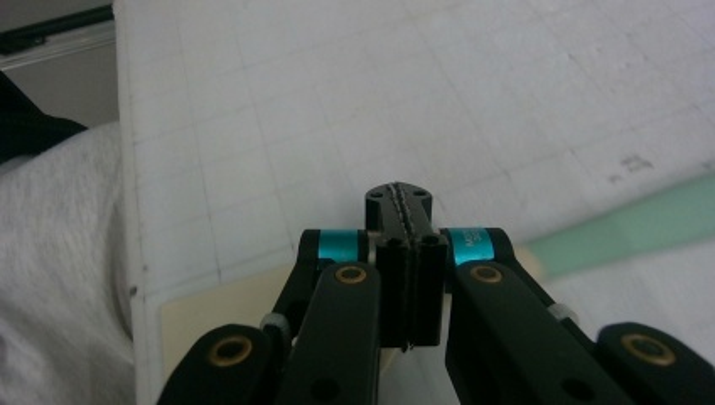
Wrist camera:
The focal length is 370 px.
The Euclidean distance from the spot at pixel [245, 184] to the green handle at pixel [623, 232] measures 118 mm.
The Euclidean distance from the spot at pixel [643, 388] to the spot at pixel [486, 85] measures 110 mm.
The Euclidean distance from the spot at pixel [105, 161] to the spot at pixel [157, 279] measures 119 mm.
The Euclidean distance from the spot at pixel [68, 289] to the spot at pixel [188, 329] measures 112 mm.
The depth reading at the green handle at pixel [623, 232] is 107 mm.
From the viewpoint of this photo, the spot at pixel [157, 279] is 112 mm away.
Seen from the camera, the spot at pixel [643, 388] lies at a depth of 47 mm.
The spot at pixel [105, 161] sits 194 mm from the camera.
